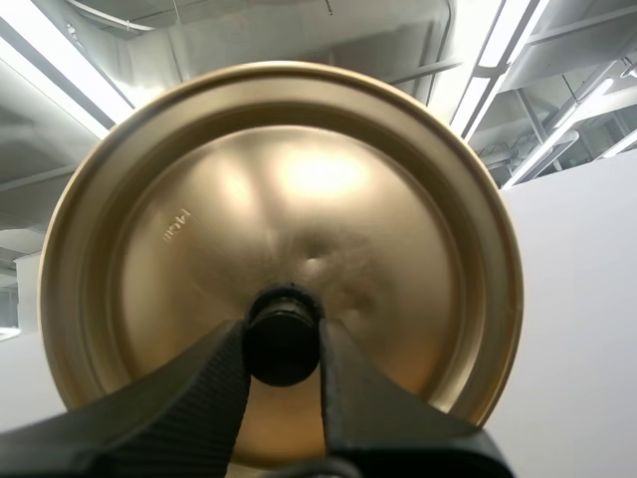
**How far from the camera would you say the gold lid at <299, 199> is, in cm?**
16 centimetres or so.

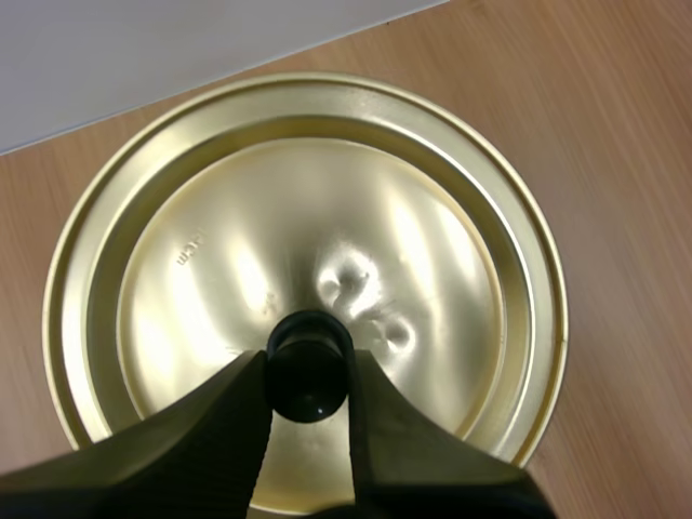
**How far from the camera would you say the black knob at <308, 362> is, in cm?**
12 centimetres or so.

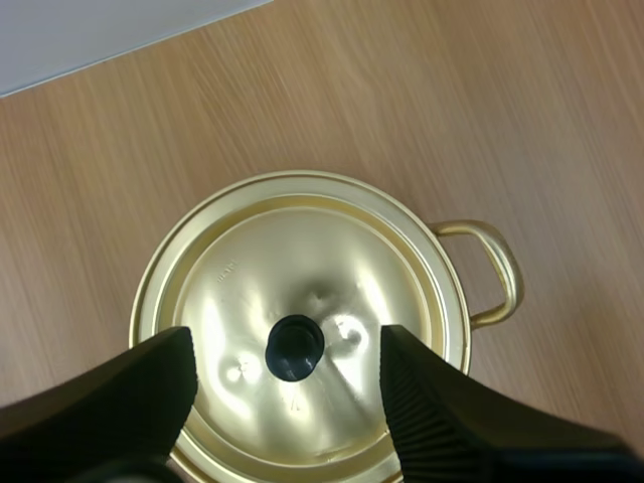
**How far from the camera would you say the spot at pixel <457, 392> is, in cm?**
7 centimetres or so.

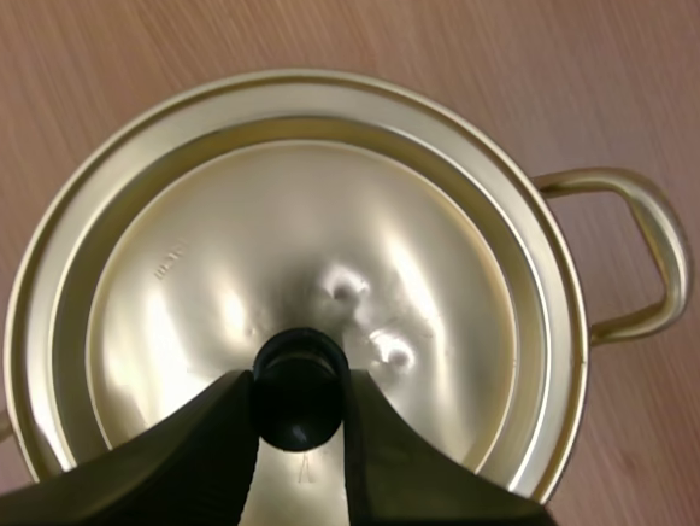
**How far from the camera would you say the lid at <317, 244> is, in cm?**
15 centimetres or so.

